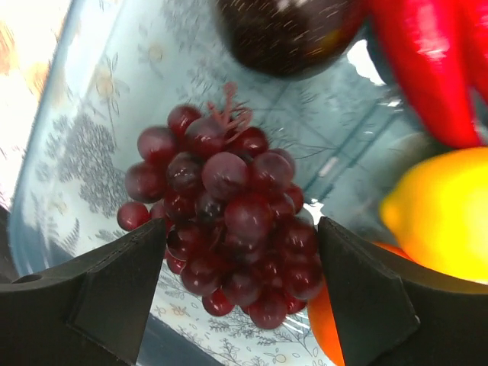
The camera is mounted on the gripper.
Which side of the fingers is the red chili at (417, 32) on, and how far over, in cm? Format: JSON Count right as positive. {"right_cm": 7.2}
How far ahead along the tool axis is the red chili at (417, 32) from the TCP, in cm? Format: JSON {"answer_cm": 4.5}
